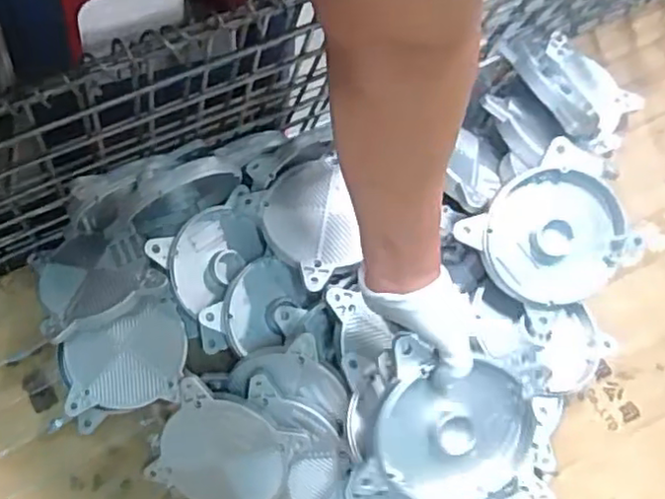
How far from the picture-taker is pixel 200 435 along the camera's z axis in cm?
64.7

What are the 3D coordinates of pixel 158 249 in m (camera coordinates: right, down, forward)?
(-0.195, 0.000, 0.686)

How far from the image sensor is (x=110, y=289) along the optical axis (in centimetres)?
67.3

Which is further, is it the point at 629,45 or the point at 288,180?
the point at 629,45

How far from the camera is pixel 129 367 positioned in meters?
0.676

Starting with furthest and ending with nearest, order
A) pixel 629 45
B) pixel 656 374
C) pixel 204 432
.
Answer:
pixel 629 45
pixel 656 374
pixel 204 432

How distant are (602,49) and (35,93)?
0.802m

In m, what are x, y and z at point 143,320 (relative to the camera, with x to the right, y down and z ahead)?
(-0.215, 0.080, 0.689)

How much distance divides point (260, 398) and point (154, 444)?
148 millimetres

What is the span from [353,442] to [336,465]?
0.051 m

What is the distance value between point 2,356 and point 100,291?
0.159 meters

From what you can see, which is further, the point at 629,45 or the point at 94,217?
the point at 629,45

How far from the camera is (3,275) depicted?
0.705 m

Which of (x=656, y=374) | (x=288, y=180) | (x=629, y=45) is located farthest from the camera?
(x=629, y=45)

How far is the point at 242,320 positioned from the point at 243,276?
0.049 metres

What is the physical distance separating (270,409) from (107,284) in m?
0.227

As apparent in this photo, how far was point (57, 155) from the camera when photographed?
1.793 ft

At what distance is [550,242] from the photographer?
2.369 feet

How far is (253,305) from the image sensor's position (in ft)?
2.358

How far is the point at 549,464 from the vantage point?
0.751 m

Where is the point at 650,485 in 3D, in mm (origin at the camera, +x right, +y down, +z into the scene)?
(346, 273, 805)

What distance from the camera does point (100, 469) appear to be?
0.670 meters
